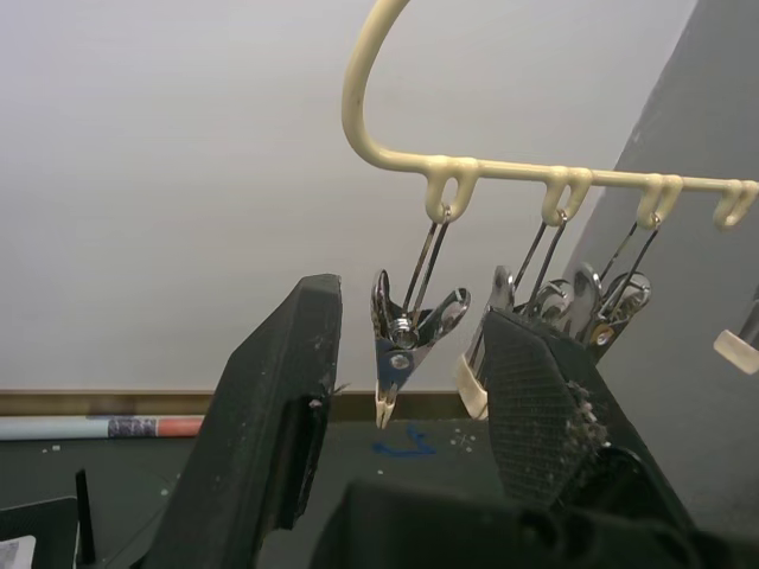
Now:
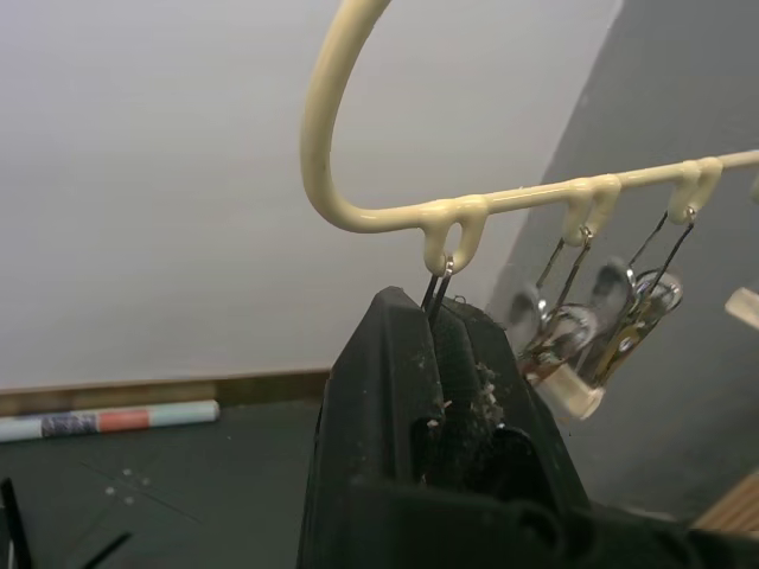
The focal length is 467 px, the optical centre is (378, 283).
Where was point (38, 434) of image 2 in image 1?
[105, 434]
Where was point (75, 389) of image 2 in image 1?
[139, 394]
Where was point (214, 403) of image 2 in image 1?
hidden
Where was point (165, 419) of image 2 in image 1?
hidden
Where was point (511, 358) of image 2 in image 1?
on the gripper
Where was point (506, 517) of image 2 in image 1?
on the gripper
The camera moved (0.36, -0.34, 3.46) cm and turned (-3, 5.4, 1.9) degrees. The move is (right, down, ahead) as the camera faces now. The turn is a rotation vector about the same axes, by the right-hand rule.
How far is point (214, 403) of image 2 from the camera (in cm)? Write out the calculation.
In image 1: hidden, so can't triangulate
Estimated depth ≈ 97.8 cm
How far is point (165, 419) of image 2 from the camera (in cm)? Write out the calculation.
In image 1: hidden, so can't triangulate
Estimated depth ≈ 92.7 cm
